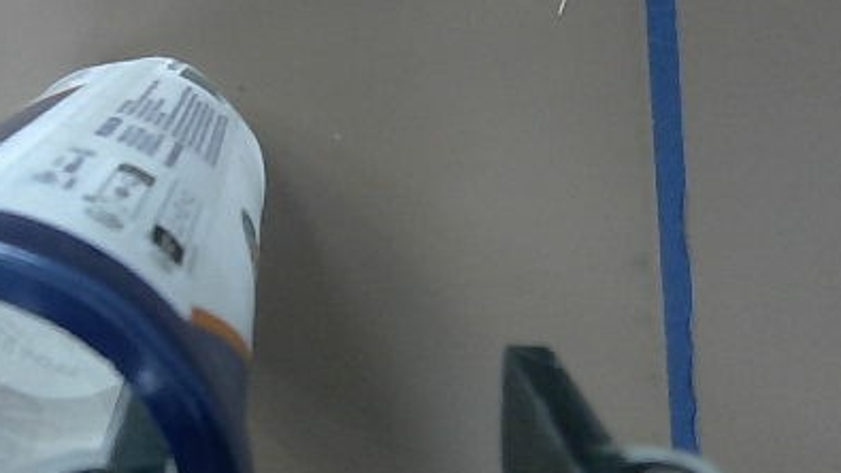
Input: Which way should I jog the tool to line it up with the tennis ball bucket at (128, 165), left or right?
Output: left
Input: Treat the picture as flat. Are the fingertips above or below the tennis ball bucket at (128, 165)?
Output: below
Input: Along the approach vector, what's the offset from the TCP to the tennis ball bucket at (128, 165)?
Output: about 13 millimeters
